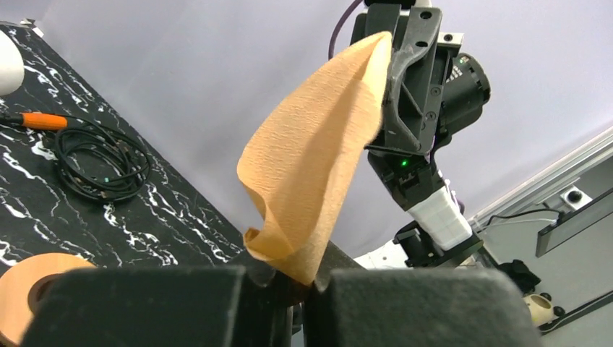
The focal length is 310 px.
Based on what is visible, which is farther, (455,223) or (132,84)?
(132,84)

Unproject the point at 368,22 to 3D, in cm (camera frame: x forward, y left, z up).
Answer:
(22.0, -4.8, 10.9)

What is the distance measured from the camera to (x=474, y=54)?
2.076 feet

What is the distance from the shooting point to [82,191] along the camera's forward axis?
499 mm

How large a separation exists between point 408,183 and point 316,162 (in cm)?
28.2

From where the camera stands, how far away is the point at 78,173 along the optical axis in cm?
49.1

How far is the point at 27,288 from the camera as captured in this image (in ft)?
1.129

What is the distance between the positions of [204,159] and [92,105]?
260mm

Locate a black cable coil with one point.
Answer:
(94, 163)

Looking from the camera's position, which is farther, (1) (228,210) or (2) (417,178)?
(1) (228,210)

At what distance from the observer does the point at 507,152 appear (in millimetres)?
691

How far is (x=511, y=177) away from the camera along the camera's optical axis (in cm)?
70.8

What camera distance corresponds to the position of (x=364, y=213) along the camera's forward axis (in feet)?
2.579

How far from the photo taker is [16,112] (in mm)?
510

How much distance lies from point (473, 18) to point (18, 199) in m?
0.829

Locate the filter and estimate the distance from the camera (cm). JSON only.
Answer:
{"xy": [319, 160], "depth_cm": 7.7}

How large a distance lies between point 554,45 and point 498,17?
127 mm

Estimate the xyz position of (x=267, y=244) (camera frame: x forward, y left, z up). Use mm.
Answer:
(75, 8, -16)

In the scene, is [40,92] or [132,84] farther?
[132,84]
